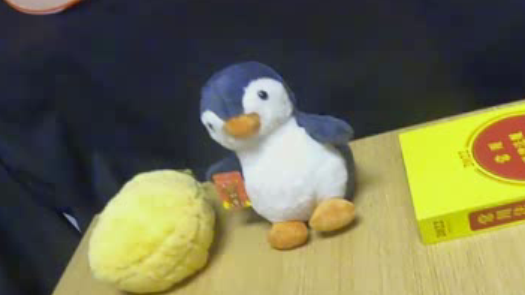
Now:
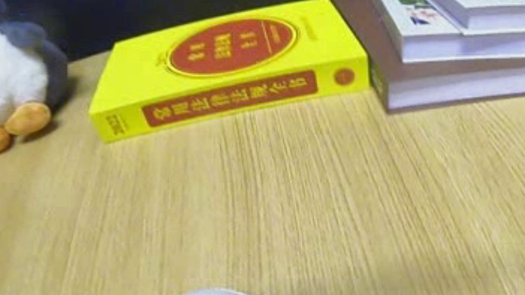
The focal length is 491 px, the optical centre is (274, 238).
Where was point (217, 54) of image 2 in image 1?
[523, 157]
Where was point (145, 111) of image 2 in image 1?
[471, 217]
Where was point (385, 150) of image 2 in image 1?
out of view
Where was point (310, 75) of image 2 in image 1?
out of view
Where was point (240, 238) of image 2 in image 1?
out of view
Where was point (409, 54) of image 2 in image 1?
out of view
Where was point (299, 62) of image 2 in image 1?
out of view
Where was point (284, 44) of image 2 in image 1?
out of view
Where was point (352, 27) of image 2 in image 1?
out of view
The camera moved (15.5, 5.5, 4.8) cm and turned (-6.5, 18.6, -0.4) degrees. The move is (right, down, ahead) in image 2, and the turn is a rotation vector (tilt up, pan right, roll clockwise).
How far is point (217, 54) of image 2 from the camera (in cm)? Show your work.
In image 1: (523, 157)
Lens distortion: too large to triangulate
Depth by eye ~ 44.7 cm
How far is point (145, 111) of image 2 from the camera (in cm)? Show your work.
In image 1: (471, 217)
Lens distortion: too large to triangulate
Depth by eye ~ 41.9 cm
